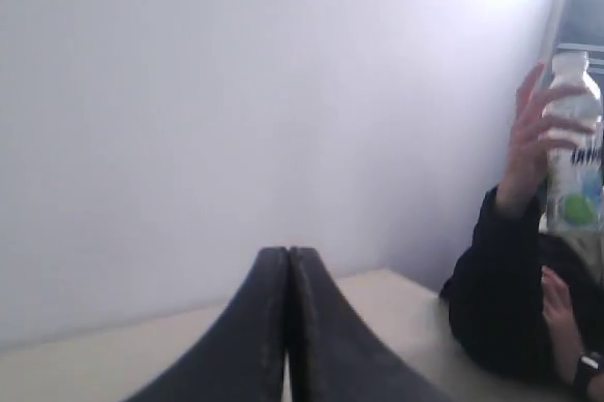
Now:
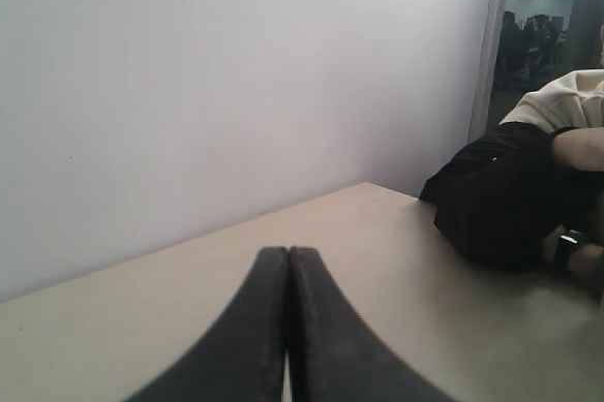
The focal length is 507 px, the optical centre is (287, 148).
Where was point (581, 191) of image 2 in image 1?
out of view
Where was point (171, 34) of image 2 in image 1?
[222, 107]
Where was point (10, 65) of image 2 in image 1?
[77, 119]
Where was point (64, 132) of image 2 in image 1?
[111, 185]
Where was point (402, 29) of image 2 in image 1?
[438, 125]
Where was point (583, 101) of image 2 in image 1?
out of view
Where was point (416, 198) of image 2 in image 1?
[436, 295]
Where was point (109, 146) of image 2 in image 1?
[148, 203]
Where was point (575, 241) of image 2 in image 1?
[596, 365]
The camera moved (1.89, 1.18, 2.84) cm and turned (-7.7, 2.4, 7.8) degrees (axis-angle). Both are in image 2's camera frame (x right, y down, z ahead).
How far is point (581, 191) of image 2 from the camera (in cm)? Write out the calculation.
Same point in image 1: out of view, so can't triangulate
Depth by eye ≈ 59.6 cm
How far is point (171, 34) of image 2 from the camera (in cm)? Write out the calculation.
Same point in image 1: (222, 107)
Lens distortion: small
Corrected for the turn = (222, 107) rotated by (7.7, -2.4, -7.8) degrees = (189, 48)
Disparity in x = 189 - 171 = 18 px
Pixels from centre = 189 - 287 = -98 px
Depth = (focal length × move right - pixels from centre × move ahead) / disparity = (507 × 1.89 - (-98) × 2.84) / 18 = (958.23 - (-278.32)) / 18 = 1236.55 / 18 = 68.7 cm
